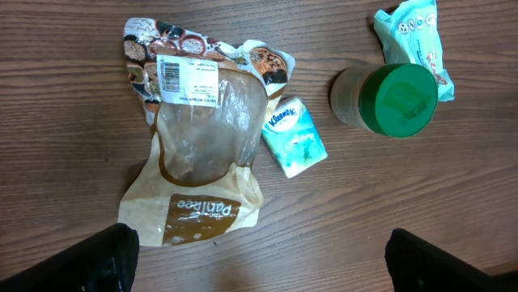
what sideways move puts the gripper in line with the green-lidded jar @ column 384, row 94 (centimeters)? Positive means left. -10.7
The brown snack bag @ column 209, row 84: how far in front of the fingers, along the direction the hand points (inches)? 5.9
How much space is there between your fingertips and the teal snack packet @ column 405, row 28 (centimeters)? 28.8
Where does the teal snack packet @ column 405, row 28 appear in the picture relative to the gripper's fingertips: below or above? Above
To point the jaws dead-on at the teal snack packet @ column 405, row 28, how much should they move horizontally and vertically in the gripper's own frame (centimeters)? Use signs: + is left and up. (-15.5, 6.3)
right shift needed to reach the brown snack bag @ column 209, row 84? No
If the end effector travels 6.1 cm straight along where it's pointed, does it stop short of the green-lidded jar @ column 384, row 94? Yes
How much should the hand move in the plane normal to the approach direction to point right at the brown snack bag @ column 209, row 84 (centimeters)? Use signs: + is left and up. (4.3, 2.2)
